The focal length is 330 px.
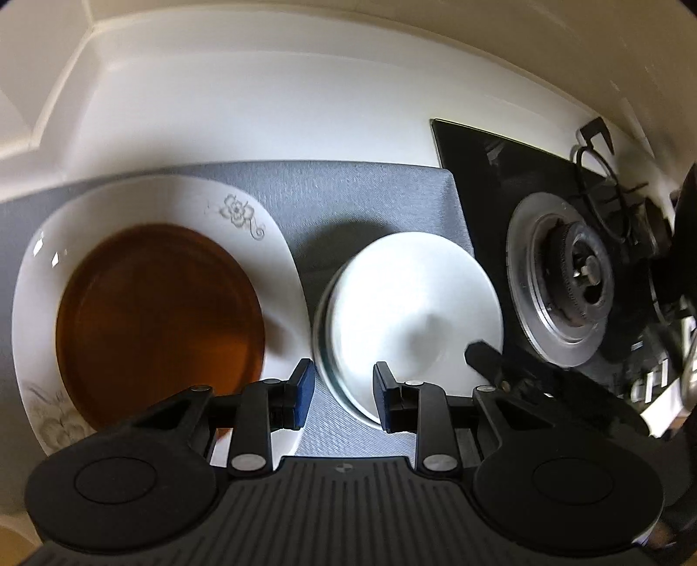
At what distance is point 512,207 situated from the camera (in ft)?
0.992

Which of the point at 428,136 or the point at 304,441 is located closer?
the point at 304,441

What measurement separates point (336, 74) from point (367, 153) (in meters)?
0.101

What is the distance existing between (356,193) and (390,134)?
82 millimetres

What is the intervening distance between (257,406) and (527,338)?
27.8 cm

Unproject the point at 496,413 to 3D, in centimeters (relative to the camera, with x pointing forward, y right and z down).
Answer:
(7.7, 4.1, 3.3)

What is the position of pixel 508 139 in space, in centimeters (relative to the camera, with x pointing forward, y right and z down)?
(32.4, 19.4, -18.2)

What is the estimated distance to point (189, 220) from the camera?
0.612 ft

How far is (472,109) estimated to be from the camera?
1.039 feet

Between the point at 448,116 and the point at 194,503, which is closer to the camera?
the point at 194,503

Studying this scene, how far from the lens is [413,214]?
258mm

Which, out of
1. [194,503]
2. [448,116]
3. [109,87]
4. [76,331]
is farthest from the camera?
[448,116]

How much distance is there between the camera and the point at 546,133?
0.357 meters

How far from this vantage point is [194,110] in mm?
227

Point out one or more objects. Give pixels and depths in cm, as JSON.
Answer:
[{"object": "brown plate", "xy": [161, 322], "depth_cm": 18.1}]

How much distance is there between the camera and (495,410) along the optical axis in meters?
0.079

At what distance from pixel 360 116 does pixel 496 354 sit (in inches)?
9.19

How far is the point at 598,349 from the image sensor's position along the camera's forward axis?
31.4 centimetres
